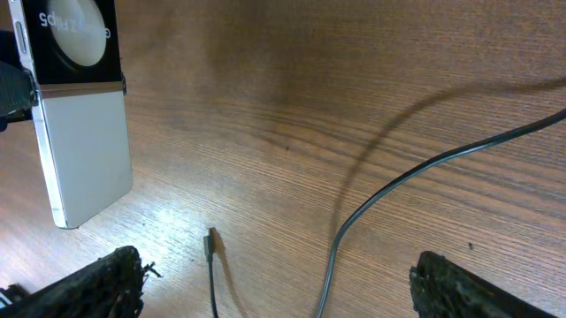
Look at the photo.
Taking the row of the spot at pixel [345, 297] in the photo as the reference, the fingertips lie above it.
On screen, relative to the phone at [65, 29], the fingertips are lower.
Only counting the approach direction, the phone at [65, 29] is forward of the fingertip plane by 4 inches.
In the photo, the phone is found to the left of the gripper.
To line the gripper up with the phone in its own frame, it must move 3 inches up.
